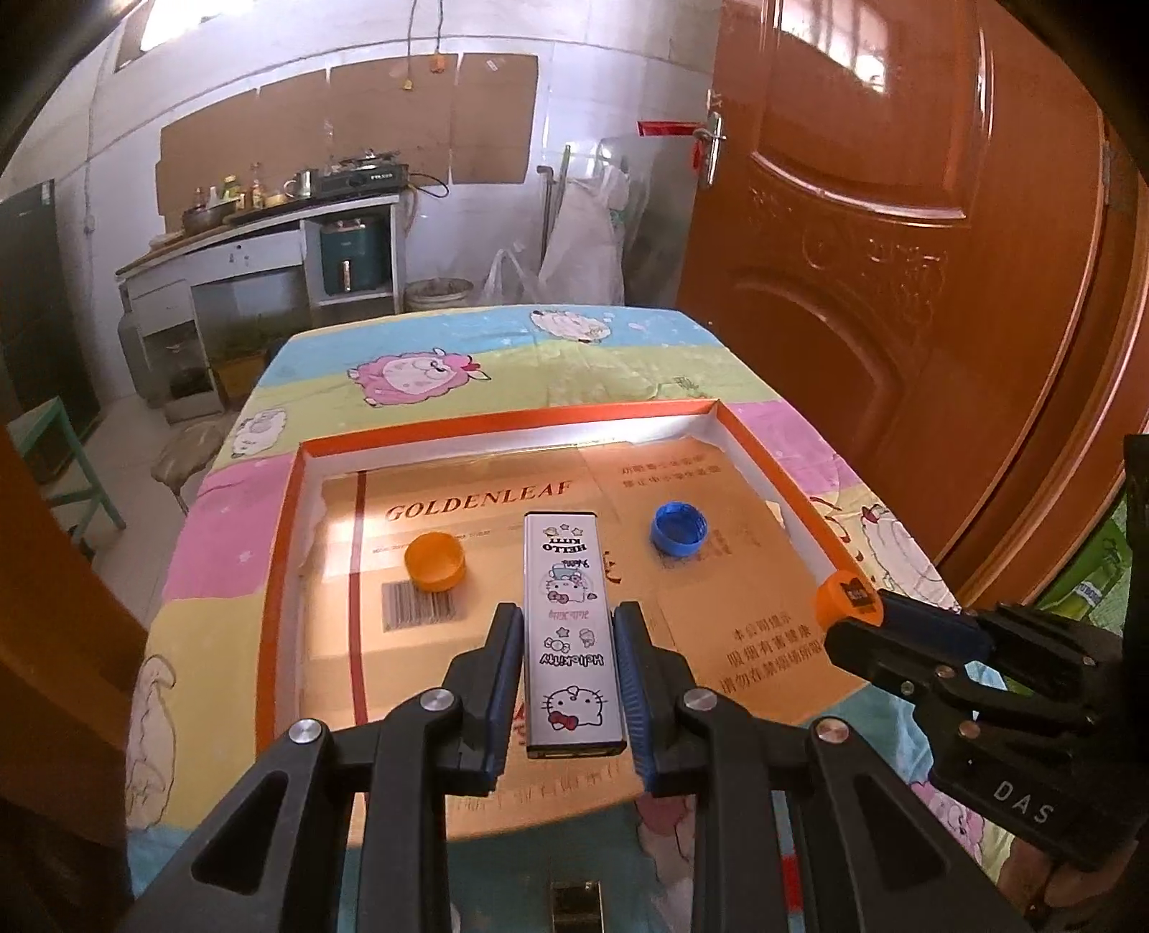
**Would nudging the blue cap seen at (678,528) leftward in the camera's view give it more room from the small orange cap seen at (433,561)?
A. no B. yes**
A. no

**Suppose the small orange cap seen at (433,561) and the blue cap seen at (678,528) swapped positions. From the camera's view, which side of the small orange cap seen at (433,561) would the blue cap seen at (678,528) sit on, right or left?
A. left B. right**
A. left

